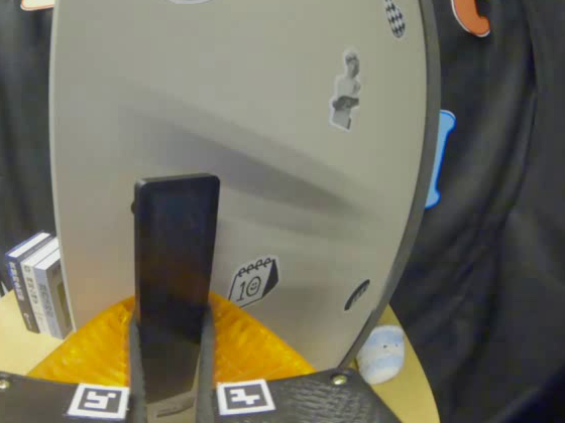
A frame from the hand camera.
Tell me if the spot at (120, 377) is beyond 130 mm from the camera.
No

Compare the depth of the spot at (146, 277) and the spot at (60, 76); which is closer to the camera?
spot at (60, 76)

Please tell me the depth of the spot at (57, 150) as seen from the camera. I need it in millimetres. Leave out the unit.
80

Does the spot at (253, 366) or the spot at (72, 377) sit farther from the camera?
spot at (253, 366)

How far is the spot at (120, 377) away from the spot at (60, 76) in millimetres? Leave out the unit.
103

